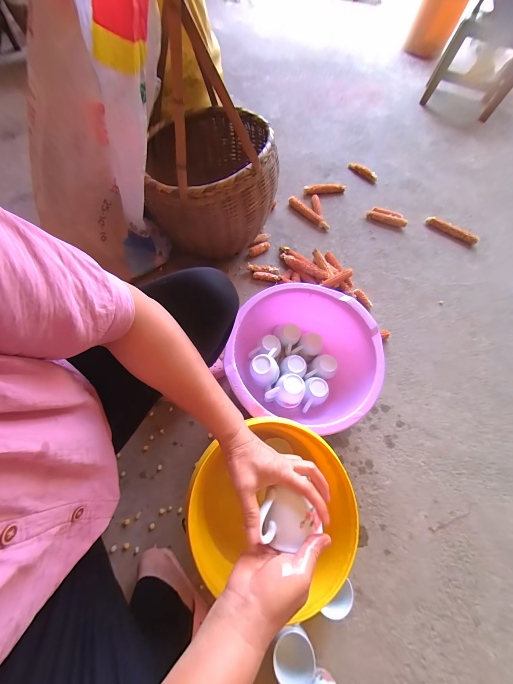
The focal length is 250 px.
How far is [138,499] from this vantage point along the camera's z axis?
0.594m

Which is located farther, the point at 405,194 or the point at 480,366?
the point at 405,194

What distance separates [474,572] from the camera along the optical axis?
1.983 feet

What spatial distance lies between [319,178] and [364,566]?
1338 millimetres

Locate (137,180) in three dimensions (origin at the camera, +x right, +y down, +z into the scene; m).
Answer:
(-0.261, -0.357, 0.512)

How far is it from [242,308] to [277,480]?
15.47 inches

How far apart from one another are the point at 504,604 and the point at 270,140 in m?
1.197

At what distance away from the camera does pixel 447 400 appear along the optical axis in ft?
2.481

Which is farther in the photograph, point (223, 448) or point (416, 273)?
point (416, 273)

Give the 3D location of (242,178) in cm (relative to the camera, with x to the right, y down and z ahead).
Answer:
(-3.7, -39.8, 57.6)

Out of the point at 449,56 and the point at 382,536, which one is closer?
the point at 382,536

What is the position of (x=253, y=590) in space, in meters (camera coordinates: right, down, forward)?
(-0.005, 0.245, 0.256)

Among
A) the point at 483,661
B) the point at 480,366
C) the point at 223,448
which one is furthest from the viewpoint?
the point at 480,366

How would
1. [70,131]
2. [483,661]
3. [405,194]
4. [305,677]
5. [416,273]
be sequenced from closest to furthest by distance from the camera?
1. [70,131]
2. [305,677]
3. [483,661]
4. [416,273]
5. [405,194]

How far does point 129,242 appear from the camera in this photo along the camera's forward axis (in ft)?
2.166

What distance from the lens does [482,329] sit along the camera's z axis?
2.816 feet

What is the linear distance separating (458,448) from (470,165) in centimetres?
132.4

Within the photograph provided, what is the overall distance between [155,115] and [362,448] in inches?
44.10

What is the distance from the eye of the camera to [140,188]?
0.526 meters

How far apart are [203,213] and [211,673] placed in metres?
0.721

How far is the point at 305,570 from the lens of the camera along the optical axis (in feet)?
0.888

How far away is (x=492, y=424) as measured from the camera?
0.738 metres

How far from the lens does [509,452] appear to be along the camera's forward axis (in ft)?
2.343
